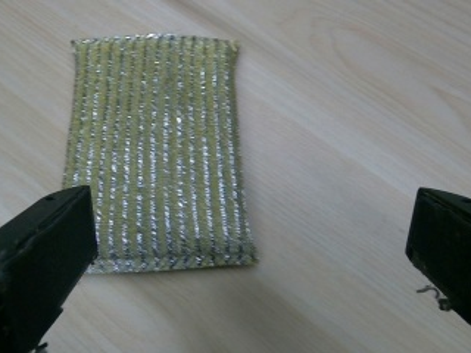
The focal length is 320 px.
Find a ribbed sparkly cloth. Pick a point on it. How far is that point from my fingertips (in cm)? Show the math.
Where the fingertips would meet: at (247, 194), depth ≈ 11.2 cm
Ribbed sparkly cloth: at (153, 150), depth ≈ 16.2 cm
Ahead = object depth - fingertip depth = 16.2 - 11.2 = 5.0 cm
Right of the fingertips ≈ -4.3 cm
Down from the fingertips ≈ -1.9 cm
Straight-line distance = √(ahead² + right² + down²) = √(5.0² + (-4.3)² + (-1.9)²) = 6.9 cm
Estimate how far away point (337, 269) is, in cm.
15.4
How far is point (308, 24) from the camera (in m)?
0.20
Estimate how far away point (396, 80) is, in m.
0.19
